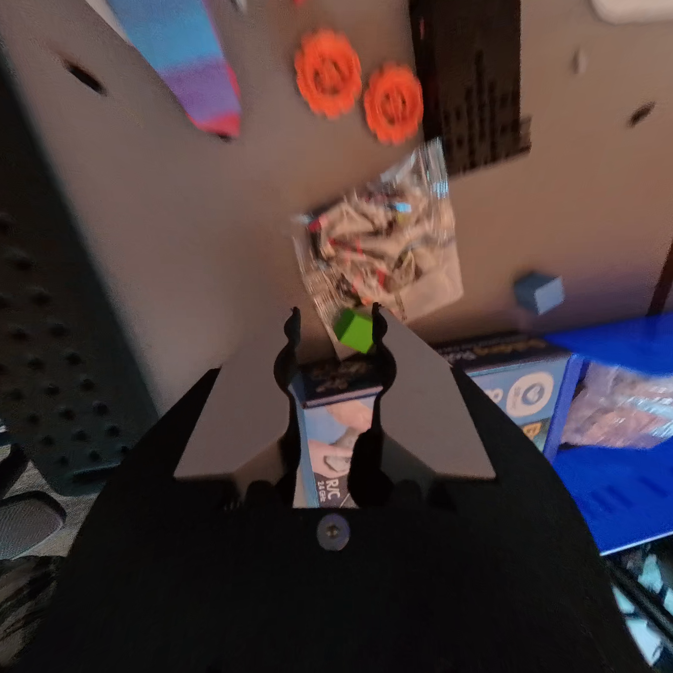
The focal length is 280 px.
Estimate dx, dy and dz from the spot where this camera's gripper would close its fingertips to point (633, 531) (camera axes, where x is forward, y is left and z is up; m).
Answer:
(0.137, -0.305, -0.215)

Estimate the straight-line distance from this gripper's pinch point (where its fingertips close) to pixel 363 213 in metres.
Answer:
0.093

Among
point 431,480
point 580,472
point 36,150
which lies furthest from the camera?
point 580,472

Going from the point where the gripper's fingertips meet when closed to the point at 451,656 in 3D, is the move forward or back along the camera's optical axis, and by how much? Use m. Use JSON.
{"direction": "back", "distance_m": 0.115}

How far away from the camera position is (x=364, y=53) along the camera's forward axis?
0.590 feet

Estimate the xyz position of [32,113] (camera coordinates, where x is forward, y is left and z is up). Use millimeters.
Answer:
(161, 174, 128)

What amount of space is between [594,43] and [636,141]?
3.37 inches

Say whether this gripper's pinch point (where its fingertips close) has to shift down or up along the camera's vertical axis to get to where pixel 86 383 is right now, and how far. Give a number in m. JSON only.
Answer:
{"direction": "down", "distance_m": 0.049}

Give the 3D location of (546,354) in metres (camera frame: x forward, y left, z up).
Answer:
(0.231, -0.171, -0.014)

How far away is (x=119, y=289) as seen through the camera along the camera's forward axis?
0.667ft

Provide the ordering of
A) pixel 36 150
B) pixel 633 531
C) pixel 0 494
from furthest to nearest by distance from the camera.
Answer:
pixel 0 494 > pixel 633 531 > pixel 36 150

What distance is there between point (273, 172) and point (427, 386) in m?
0.183

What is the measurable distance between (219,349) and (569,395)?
0.316 meters

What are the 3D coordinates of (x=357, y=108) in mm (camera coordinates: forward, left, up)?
(190, -14, 153)

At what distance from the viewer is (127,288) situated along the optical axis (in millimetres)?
205

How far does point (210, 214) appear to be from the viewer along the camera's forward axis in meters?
0.197

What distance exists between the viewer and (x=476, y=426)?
0.073 meters

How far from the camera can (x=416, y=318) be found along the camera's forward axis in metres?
0.258

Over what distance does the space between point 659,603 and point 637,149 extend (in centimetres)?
319.3

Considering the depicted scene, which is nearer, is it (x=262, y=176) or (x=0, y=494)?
(x=262, y=176)

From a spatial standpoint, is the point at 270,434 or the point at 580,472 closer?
the point at 270,434

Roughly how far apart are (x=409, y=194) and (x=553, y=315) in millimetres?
204

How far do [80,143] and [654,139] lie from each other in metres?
0.428

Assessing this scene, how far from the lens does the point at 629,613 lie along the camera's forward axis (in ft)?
7.474

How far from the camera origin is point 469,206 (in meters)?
0.229

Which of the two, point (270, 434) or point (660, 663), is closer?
point (270, 434)

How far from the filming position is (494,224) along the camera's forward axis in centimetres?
23.8
